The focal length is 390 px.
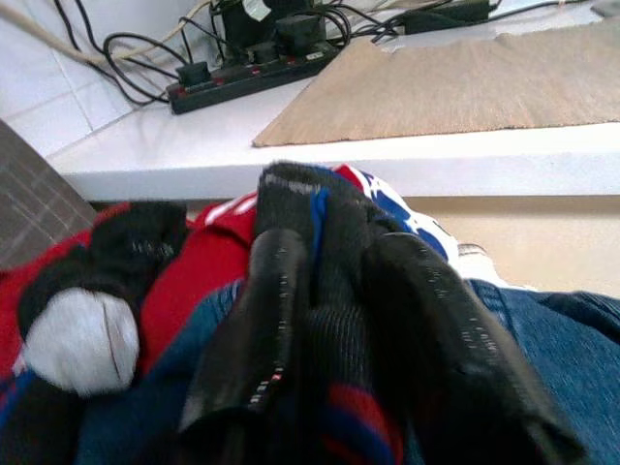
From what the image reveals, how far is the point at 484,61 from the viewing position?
432mm

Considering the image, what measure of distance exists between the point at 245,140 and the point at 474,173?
213 millimetres

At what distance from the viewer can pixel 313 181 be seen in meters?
0.142

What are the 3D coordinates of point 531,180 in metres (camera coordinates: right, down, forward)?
(0.152, -0.032, 0.268)

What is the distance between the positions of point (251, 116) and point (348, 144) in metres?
0.165

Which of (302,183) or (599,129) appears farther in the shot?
(599,129)

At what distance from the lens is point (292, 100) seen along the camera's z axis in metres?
0.466

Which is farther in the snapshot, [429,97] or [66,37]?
[66,37]

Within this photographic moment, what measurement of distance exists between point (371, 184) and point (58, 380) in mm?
138

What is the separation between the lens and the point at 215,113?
1.593 feet

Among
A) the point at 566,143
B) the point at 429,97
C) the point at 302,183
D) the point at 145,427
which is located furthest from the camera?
the point at 429,97

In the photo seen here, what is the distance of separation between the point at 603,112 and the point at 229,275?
29.8cm

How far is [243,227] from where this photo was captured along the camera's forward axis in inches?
6.54

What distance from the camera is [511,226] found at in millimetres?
304

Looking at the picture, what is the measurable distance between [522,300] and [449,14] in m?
0.611

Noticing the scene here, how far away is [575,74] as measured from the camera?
0.352 metres

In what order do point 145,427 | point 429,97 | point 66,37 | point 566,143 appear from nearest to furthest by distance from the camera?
point 145,427
point 566,143
point 429,97
point 66,37

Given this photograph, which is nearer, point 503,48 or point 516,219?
point 516,219

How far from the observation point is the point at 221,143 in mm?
390

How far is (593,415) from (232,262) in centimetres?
12.1

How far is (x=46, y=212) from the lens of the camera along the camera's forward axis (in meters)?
0.361

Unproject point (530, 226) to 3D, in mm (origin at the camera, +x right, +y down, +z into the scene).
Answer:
(169, 0, 300)

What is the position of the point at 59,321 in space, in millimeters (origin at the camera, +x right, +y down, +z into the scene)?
(-82, 31, 128)
